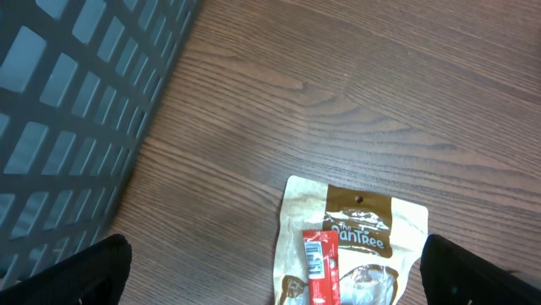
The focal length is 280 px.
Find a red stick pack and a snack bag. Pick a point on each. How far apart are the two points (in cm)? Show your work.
Red stick pack: at (319, 240), depth ≈ 26.0 cm
Snack bag: at (380, 224), depth ≈ 27.7 cm
Gap in the image plane ≈ 6.5 cm
Depth gap = 27.7 − 26.0 = 1.7 cm
Straight-line distance = √(gap in the image plane² + depth gap²) = √(6.5² + 1.7²) = 6.7 cm
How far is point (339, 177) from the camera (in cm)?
29.9
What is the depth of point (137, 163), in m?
0.294
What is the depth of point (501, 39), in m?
0.326
